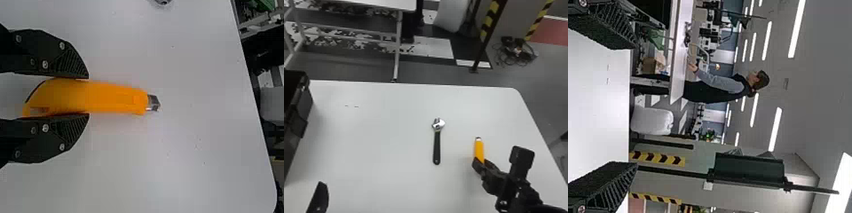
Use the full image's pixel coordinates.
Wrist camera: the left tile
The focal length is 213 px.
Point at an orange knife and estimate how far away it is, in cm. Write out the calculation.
Location: (112, 97)
Edges: (28, 97), (152, 95)
Apparent span = √((152 − 28)² + (97 − 95)²) = 124 px
Physical span ≈ 13.1 cm
Depth = focal length × physical span ÷ apparent span = 213 × 13.1 ÷ 124 = 22.5 cm
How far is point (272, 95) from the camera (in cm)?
211.2
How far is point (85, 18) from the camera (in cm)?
22.5
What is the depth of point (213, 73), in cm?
36.8
